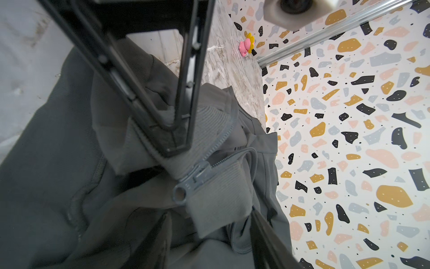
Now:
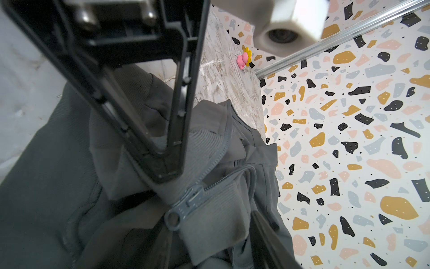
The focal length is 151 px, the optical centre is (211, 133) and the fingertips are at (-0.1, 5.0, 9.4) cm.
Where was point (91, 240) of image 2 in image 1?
[96, 216]
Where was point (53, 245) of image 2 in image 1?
[58, 221]
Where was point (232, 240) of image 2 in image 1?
[236, 215]
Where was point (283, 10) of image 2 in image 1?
out of view
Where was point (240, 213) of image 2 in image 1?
[244, 191]
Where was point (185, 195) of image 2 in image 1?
[193, 171]
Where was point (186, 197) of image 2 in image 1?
[193, 173]
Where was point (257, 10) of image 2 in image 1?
out of view
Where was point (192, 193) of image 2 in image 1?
[199, 170]
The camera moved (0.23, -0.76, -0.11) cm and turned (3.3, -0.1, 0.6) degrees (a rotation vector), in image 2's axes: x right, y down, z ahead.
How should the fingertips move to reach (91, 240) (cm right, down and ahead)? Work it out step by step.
In image 1: (96, 216)
Lens distortion: small
Corrected for the turn = (96, 216) rotated by (-3.3, 0.1, -0.6) degrees = (93, 229)
Disparity in y = 229 - 240 = -11 px
Pixels from centre = 229 - 133 = 96 px
Depth = (focal length · move down - pixels from centre · move ahead) / disparity = (151 · (-0.76) - 96 · (-0.11)) / (-11) = (-114.76 - (-10.56)) / (-11) = -104.2 / (-11) = 9.5 cm
Right of the camera ≈ -7.6 cm
Down from the camera ≈ 6.3 cm
From the fingertips = (right, down, depth) - fingertips = (-7.6, 6.3, 9.5) - (-0.1, 5.0, 9.4) = (-7.5, 1.3, 0.1) cm
Would closing now pinch that exact spot? no
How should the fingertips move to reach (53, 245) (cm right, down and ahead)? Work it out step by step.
In image 1: (58, 221)
Lens distortion: small
Corrected for the turn = (58, 221) rotated by (-3.3, 0.1, -0.6) degrees = (54, 235)
Disparity in y = 235 - 245 = -10 px
Pixels from centre = 235 - 133 = 102 px
Depth = (focal length · move down - pixels from centre · move ahead) / disparity = (151 · (-0.76) - 102 · (-0.11)) / (-10) = (-114.76 - (-11.22)) / (-10) = -103.54 / (-10) = 10.4 cm
Right of the camera ≈ -11.0 cm
Down from the camera ≈ 7.3 cm
From the fingertips = (right, down, depth) - fingertips = (-11.0, 7.3, 10.4) - (-0.1, 5.0, 9.4) = (-10.9, 2.3, 1.0) cm
Would closing now pinch that exact spot? no
